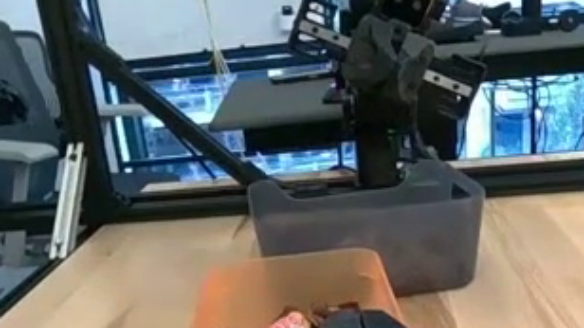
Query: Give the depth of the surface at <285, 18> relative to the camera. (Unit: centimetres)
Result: Approximately 326.4cm.
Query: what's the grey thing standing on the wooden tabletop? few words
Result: an open plastic bin
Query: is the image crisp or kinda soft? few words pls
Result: a bit soft and low-res
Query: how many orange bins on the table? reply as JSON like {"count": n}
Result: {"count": 1}
